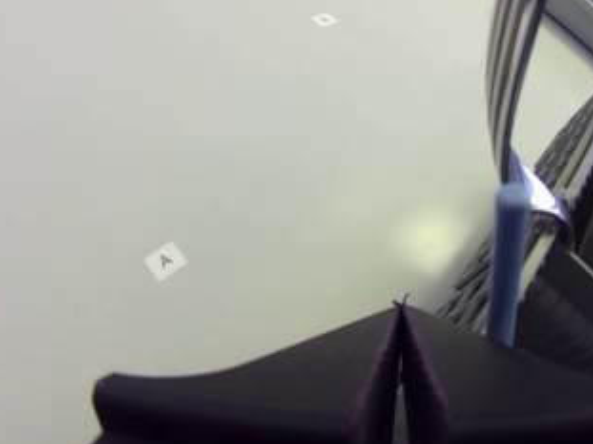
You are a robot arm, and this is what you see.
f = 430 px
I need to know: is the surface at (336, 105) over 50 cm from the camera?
nope

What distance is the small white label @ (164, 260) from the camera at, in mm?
Around 211 mm.

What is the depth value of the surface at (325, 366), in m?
Its depth is about 0.062 m.

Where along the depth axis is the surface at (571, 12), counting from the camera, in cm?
The surface at (571, 12) sits about 39.2 cm away.

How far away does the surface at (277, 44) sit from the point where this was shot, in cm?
Estimated at 30.4 cm.

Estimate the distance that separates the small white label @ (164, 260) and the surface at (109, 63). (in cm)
Approximately 15.6 cm.

